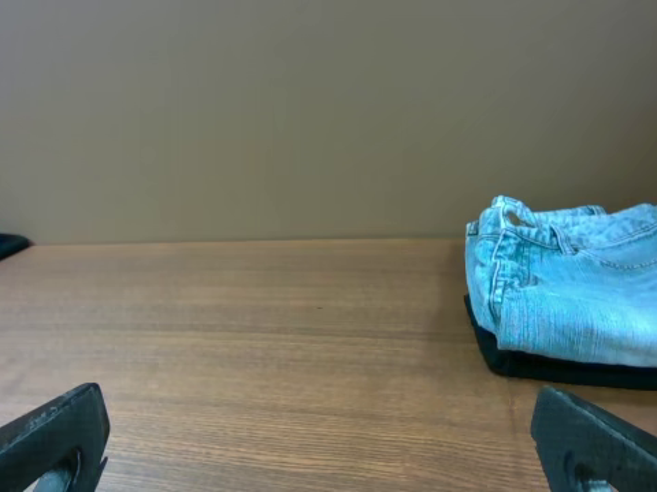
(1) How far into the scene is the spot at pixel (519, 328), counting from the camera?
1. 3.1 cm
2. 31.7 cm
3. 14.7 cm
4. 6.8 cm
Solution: 2
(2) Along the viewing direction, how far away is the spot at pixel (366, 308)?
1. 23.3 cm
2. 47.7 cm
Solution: 2
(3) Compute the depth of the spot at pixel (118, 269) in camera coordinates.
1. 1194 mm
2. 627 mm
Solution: 2
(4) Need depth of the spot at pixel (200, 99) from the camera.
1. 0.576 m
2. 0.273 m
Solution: 1
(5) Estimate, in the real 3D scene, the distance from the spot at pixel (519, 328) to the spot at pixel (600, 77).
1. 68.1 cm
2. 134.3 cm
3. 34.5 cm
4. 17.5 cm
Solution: 3
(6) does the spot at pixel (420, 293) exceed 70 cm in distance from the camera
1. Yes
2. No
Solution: 2
